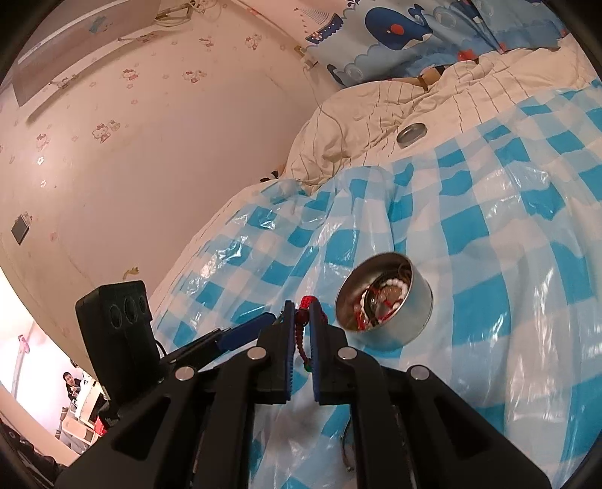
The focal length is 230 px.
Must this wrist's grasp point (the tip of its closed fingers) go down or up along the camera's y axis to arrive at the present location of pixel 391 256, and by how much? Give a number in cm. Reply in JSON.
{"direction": "up", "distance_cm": 3.2}

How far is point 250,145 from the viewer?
963 mm

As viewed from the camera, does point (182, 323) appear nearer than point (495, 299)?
No

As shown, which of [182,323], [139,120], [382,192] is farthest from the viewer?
[139,120]

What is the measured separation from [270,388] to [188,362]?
14.8cm

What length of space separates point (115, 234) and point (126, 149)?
0.350m

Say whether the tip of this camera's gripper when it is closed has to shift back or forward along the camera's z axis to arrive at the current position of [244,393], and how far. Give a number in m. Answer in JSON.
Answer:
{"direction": "back", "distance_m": 0.072}

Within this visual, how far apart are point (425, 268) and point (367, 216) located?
0.123 meters

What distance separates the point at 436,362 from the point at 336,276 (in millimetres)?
185

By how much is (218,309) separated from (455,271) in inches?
16.21

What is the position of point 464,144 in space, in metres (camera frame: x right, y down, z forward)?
(0.317, -0.212, 0.333)

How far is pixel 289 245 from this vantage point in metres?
0.528

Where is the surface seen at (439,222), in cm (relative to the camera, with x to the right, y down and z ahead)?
(17.2, -3.7, 25.3)

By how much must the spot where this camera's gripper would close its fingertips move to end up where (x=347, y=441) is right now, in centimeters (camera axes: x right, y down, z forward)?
(3.9, 13.1, 2.3)

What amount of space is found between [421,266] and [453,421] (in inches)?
8.92

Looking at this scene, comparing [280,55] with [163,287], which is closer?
[163,287]

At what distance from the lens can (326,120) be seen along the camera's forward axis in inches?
31.72

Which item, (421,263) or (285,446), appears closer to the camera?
(285,446)

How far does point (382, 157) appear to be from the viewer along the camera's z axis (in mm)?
595

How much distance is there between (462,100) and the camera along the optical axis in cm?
42.2

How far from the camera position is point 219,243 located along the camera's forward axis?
528mm

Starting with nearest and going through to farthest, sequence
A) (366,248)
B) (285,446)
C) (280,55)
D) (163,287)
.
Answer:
(285,446) < (366,248) < (163,287) < (280,55)

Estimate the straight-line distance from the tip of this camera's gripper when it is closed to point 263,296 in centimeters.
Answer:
32.5

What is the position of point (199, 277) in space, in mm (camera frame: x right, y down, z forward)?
(-235, 57, 491)

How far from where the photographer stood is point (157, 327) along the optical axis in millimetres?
438

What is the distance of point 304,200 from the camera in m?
0.588

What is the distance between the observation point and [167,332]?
1.396 ft
